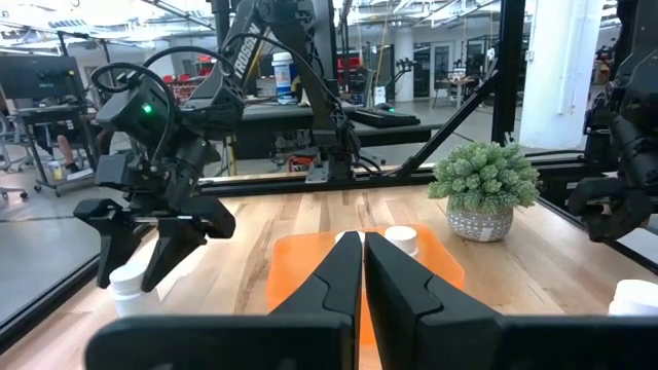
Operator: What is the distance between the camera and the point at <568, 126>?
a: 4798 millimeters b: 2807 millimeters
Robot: b
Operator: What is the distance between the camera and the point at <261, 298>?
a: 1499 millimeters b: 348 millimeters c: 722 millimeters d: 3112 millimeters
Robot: b
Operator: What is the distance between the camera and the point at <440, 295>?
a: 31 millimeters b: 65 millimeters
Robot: b
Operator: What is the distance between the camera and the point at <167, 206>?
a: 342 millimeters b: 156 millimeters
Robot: a
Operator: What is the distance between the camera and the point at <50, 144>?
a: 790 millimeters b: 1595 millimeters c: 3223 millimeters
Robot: c
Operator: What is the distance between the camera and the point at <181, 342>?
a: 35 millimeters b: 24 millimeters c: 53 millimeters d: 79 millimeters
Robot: a
